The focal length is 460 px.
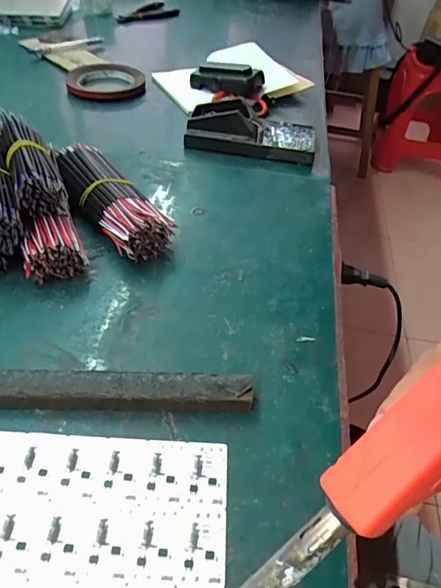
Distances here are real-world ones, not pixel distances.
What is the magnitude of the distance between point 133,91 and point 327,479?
675mm

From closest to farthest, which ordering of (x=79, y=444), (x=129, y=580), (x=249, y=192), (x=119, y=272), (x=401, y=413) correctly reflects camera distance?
1. (x=401, y=413)
2. (x=129, y=580)
3. (x=79, y=444)
4. (x=119, y=272)
5. (x=249, y=192)

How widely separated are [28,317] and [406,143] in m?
2.12

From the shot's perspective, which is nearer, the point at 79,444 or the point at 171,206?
the point at 79,444

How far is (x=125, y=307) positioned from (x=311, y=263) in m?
0.17

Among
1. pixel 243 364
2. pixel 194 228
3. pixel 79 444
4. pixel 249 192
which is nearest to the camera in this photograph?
pixel 79 444

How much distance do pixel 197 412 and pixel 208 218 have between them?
0.743ft

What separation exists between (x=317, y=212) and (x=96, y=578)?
0.38 meters

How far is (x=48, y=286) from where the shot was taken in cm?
39.5

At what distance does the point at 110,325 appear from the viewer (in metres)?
0.37

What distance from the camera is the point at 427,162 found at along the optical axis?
2.20m

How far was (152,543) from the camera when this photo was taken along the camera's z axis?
0.25m

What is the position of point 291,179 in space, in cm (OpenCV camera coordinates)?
(8.4, -13.6, 54.4)

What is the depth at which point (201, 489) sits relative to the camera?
0.907ft

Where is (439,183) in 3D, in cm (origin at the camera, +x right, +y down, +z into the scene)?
(106.4, -53.6, 223.3)

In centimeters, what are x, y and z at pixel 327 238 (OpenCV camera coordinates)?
(10.7, -5.6, 45.8)

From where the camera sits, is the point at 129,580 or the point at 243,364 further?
the point at 243,364

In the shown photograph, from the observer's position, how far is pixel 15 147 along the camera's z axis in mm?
413

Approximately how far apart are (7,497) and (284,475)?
0.17 metres

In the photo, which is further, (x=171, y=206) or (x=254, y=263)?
(x=171, y=206)

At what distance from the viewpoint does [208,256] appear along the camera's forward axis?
0.43m

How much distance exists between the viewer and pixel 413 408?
0.18 meters

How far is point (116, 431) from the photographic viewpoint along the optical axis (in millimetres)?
301
